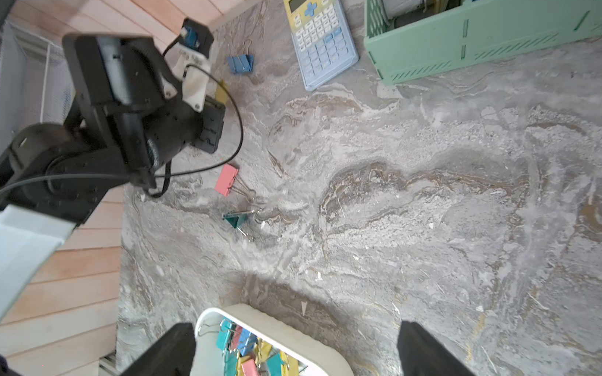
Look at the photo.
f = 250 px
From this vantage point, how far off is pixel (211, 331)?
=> 374 mm
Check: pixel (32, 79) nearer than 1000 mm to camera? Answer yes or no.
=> yes
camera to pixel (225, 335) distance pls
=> 376 mm
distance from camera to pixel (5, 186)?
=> 181 mm
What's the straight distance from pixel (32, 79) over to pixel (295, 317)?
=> 743 mm
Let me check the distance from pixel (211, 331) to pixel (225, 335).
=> 23 mm
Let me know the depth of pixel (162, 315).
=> 520 mm
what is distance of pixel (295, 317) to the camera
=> 356 mm
